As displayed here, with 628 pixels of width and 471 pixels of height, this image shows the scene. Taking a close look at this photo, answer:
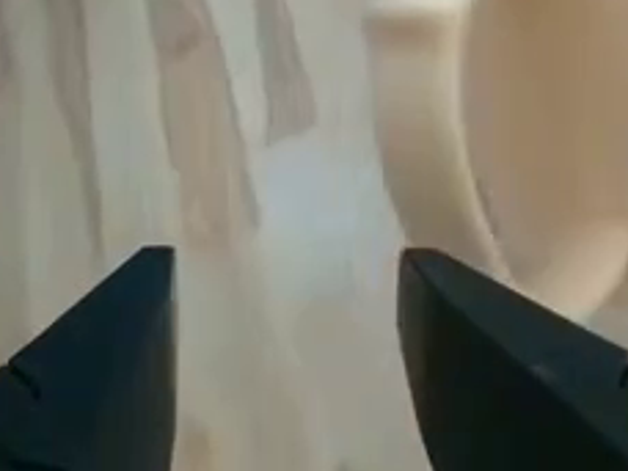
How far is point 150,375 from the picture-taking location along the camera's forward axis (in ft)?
0.254

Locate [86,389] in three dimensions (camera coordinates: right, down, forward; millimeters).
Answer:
(-18, 12, 69)

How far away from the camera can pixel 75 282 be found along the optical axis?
0.465 m

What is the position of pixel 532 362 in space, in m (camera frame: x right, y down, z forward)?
(0.018, 0.011, 0.081)

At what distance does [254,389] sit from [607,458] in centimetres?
34.1

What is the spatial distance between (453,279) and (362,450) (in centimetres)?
28.5

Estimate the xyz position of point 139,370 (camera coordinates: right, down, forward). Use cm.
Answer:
(-1.4, 1.1, 7.4)

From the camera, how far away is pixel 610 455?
0.224ft

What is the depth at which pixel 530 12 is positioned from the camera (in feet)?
0.417

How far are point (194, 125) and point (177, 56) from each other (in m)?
0.060

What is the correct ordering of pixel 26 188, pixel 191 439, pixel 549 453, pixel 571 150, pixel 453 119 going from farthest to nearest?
pixel 26 188 > pixel 191 439 > pixel 571 150 > pixel 453 119 > pixel 549 453

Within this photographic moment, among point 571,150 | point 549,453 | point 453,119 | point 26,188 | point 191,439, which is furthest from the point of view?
point 26,188

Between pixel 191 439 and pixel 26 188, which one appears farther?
pixel 26 188

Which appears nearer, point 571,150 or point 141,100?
point 571,150

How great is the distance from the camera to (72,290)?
46.3cm

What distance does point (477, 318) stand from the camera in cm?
9.0

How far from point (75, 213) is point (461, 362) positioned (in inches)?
16.74

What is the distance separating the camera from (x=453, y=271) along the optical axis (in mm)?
103

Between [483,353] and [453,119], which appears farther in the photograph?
[453,119]

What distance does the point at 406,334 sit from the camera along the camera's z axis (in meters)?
0.109

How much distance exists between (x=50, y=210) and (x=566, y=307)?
40.6cm

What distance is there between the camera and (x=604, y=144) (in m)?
0.137

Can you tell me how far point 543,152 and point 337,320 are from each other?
0.271 m
